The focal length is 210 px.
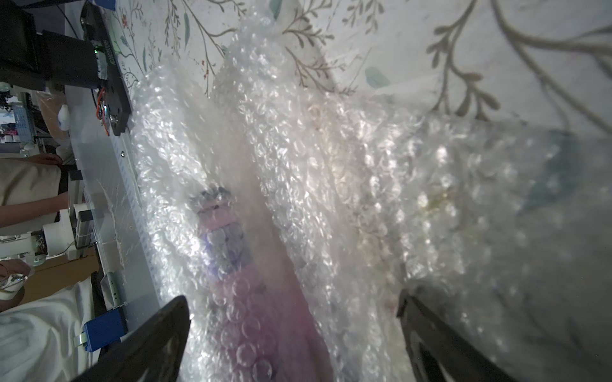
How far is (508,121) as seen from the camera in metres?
0.073

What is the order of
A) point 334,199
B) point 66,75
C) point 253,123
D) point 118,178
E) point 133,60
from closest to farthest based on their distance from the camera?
point 334,199, point 253,123, point 133,60, point 66,75, point 118,178

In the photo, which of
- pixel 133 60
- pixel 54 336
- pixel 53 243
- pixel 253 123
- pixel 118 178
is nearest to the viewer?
pixel 253 123

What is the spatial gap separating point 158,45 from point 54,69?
0.205 meters

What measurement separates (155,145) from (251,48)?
0.083 metres

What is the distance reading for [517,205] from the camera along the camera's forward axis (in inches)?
2.93

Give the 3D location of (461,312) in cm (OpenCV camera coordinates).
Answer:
(6.8, 4.8, 8.9)

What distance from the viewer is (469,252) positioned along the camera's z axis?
85 mm

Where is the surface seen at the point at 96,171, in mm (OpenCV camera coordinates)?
(-478, -36, 513)

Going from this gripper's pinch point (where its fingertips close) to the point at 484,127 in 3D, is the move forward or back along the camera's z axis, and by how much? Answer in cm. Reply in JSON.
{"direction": "back", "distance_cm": 1.8}

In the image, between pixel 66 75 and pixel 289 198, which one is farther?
pixel 66 75

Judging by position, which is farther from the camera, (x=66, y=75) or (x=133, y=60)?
(x=66, y=75)

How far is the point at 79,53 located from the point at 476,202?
1.593ft

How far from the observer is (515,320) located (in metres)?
0.079

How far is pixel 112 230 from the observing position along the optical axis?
49.4 centimetres

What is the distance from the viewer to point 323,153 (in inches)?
4.68

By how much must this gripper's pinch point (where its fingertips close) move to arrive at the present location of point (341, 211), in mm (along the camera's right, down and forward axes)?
(23, -39, 20)

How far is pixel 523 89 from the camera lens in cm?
7.0

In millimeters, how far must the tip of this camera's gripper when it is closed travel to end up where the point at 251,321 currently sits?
37

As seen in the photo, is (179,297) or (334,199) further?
(334,199)

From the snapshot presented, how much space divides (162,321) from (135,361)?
1.4 cm

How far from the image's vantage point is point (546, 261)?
0.072m

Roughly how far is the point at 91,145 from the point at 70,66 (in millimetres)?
272

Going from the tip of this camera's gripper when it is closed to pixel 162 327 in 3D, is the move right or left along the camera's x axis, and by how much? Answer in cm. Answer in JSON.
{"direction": "left", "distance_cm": 5.0}

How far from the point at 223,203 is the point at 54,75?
1.230 ft

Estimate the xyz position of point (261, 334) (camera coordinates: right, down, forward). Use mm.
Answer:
(-19, 74, 117)

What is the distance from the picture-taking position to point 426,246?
94 mm
